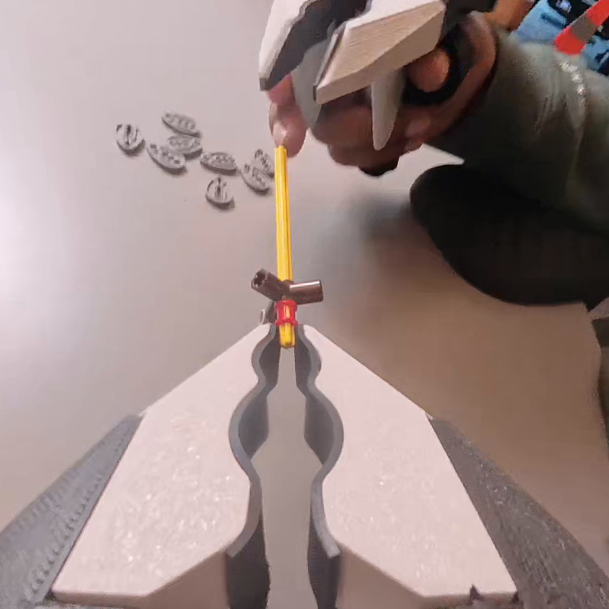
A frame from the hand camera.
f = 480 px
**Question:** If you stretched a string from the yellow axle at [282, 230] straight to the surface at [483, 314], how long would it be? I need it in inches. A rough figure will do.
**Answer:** 7 in

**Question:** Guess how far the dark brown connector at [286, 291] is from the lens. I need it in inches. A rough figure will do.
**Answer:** 6 in

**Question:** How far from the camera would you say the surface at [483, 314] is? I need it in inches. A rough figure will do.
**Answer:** 12 in

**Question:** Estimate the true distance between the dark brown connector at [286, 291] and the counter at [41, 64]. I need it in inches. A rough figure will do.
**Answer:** 10 in

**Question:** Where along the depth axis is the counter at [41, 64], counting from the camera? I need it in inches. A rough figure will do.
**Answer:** 12 in

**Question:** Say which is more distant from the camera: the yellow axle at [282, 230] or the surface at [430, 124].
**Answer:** The surface at [430, 124]

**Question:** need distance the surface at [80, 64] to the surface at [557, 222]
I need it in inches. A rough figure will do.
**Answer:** 14 in

